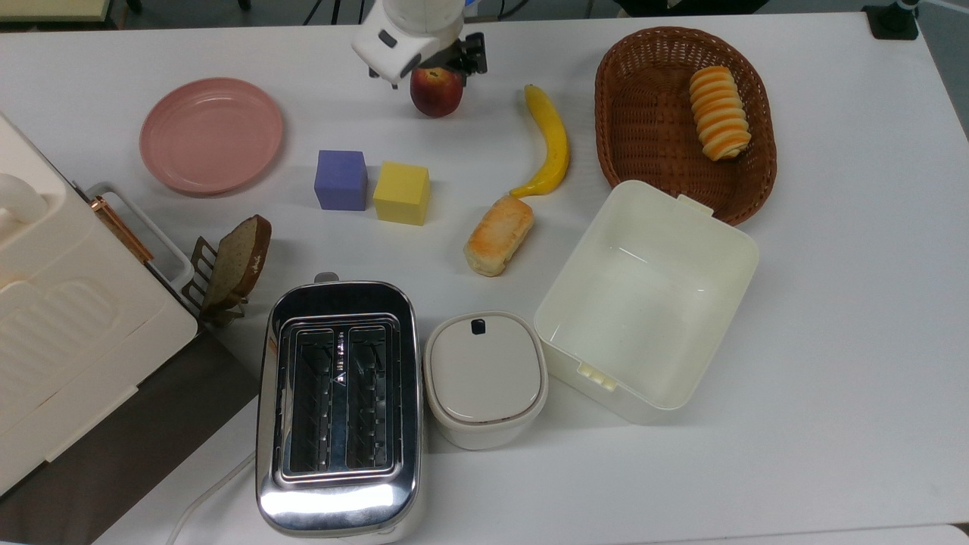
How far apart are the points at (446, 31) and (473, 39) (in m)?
0.12
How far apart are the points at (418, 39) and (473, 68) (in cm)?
17.9
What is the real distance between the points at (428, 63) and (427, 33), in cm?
8.5
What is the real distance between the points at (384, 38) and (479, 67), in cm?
18.1
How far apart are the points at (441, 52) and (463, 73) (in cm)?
10.6
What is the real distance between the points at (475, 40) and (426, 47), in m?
0.13
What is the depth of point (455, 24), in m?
0.72
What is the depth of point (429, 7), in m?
0.66
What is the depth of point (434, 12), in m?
0.68
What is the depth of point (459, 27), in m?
0.74
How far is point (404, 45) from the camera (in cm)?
71.3
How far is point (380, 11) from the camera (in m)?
0.71
